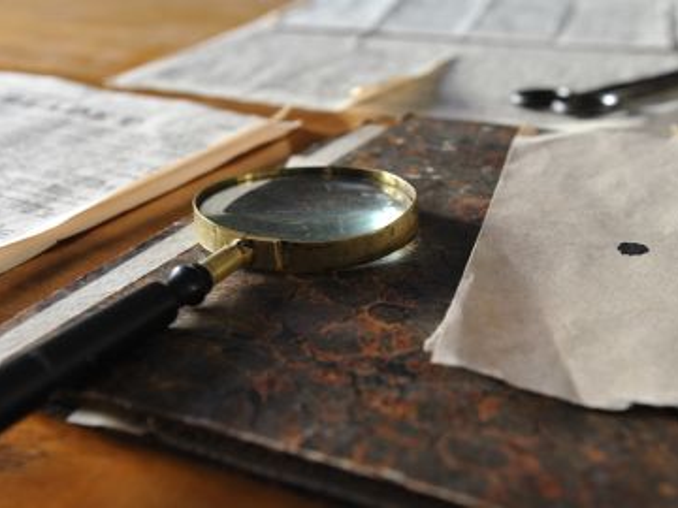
**Question:** Camera distance of the brass rim of magnifying glass located at (313, 249)? Roughly is fine.
**Answer:** Approx. 415 mm.

**Question:** which one closer to camera, the black handle of magnifying glass located at (61, 360) or the glass lens located at (306, 206)?
**Answer:** The black handle of magnifying glass.

**Question:** distance from camera to the magnifying glass located at (234, 243)? Roughly is fine.
**Answer:** Approx. 415 mm.

